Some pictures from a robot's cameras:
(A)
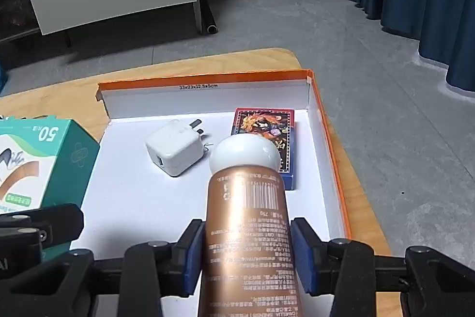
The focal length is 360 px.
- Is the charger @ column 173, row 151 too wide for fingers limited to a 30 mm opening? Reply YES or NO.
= YES
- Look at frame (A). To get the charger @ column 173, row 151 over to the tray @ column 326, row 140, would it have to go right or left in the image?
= right
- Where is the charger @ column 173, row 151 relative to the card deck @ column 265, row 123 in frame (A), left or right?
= left
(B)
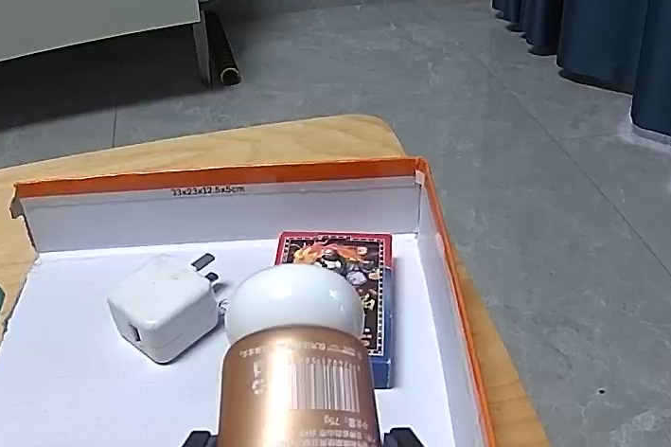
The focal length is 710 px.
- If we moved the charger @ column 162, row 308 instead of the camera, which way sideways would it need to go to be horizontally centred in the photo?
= right
